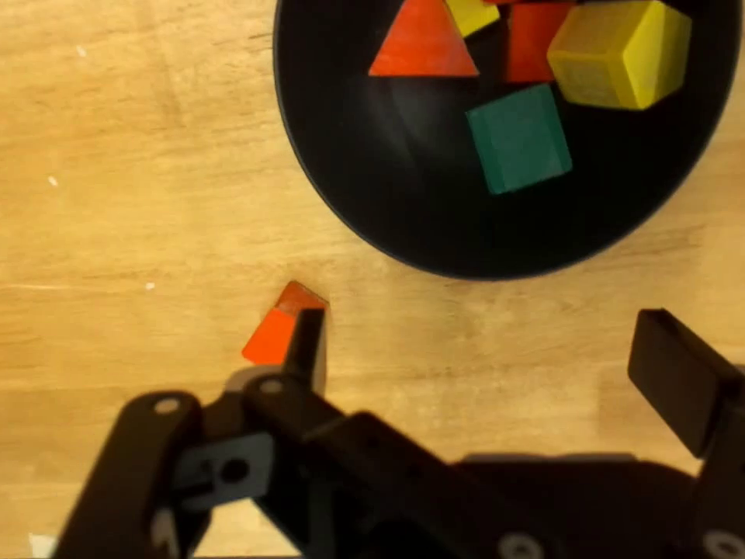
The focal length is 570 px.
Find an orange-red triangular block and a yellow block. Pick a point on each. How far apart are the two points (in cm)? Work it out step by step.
Orange-red triangular block: at (423, 49), depth ≈ 23.8 cm
Yellow block: at (623, 39), depth ≈ 21.2 cm
Gap across the image ≈ 7.3 cm
Depth gap = 23.8 - 21.2 = 2.6 cm
Straight-line distance = √(gap across the image² + depth gap²) = √(7.3² + 2.6²) = 7.7 cm
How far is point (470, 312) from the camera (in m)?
0.326
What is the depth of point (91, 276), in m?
0.339
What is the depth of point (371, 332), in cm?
33.7
